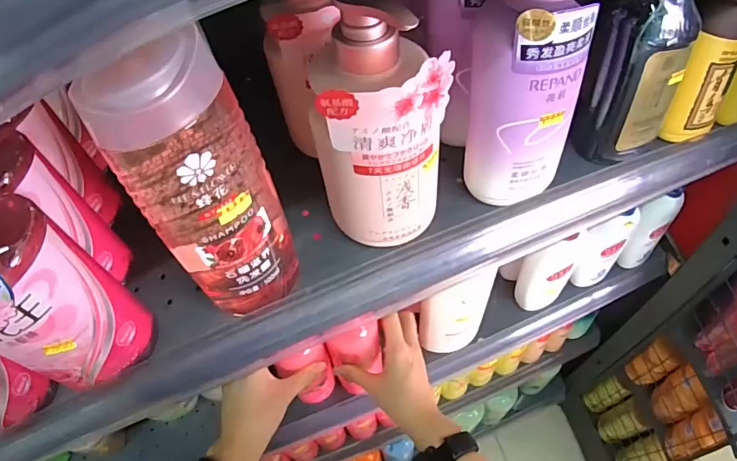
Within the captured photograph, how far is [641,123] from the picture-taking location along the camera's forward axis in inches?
14.93

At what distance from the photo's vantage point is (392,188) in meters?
0.321

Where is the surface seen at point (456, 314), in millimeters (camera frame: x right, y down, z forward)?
(103, 94, 586)

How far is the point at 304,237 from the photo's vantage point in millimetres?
386

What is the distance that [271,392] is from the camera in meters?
0.470

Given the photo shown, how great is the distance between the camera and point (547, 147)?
1.141ft

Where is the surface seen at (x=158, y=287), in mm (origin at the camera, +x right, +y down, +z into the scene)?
(-165, 41, 379)

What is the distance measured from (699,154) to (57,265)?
538 mm

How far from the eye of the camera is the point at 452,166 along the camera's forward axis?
0.396m

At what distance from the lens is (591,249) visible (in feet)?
2.049

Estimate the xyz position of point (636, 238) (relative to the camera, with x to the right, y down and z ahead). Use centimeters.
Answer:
(37.6, -0.8, 65.2)

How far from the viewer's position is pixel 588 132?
1.346 feet

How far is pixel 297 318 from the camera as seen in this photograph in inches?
14.33
